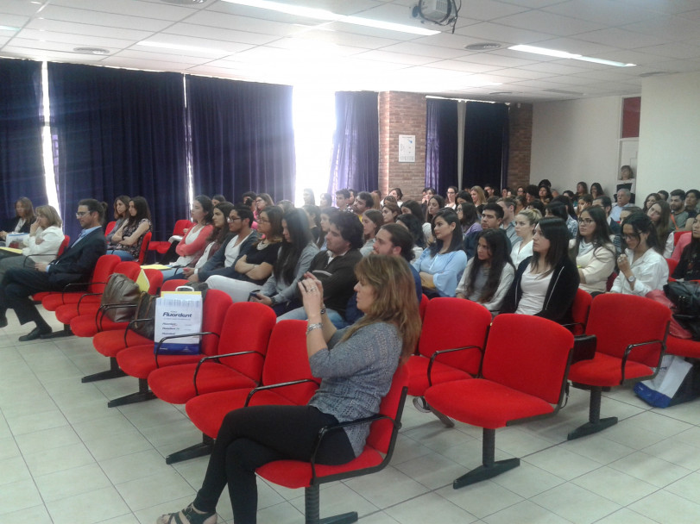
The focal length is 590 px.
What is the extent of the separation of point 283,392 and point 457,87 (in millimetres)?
9175

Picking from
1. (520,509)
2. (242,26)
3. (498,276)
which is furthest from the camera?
(242,26)

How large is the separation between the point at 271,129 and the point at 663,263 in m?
7.57

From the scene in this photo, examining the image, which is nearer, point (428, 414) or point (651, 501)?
point (651, 501)

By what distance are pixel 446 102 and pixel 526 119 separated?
2.39 meters

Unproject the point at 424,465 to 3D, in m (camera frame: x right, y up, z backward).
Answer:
(0.39, -1.07, -3.11)

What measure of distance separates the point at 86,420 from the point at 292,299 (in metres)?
1.55

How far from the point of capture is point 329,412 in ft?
7.45

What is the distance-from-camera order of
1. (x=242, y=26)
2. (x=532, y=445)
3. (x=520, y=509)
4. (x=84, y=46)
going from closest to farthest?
1. (x=520, y=509)
2. (x=532, y=445)
3. (x=242, y=26)
4. (x=84, y=46)

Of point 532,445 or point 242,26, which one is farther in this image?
point 242,26

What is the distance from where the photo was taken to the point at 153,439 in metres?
3.44

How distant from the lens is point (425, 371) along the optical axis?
328 centimetres

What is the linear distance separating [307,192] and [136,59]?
3110mm

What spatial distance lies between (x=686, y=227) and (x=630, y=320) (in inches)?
199

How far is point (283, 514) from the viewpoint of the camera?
265cm

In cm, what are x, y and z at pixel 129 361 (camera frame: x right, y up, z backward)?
(-127, -58, -341)

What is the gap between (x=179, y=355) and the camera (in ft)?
11.3

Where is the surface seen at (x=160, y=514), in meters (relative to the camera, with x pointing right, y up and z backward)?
(-0.85, -1.13, -2.63)

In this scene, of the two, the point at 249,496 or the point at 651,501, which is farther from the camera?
the point at 651,501

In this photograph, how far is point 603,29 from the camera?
6.34 m

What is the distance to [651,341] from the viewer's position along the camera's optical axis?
335 centimetres

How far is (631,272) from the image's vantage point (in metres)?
4.20

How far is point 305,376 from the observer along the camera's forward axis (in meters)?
2.78
